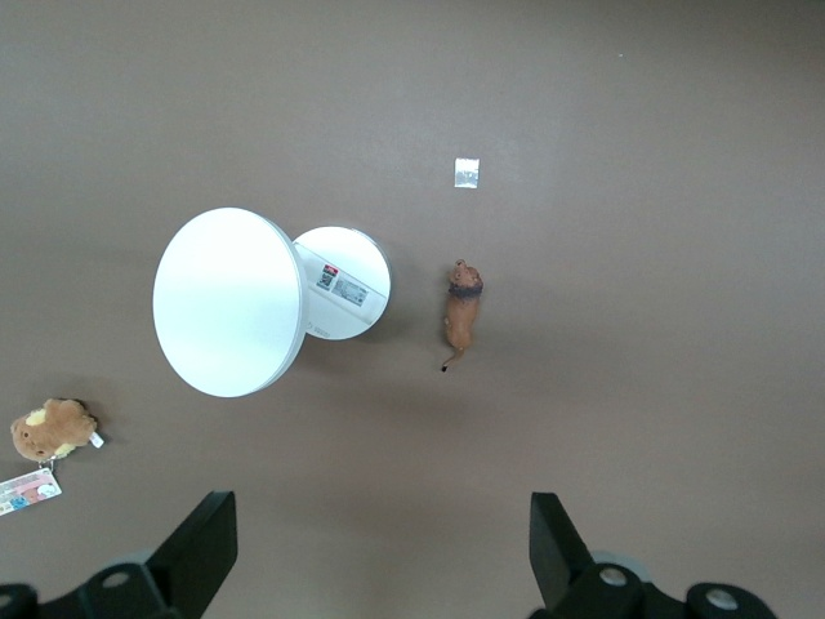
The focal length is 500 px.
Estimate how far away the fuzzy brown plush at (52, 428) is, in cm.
54.7
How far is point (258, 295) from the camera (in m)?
0.297
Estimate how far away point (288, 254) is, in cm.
29.1
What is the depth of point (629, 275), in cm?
54.0
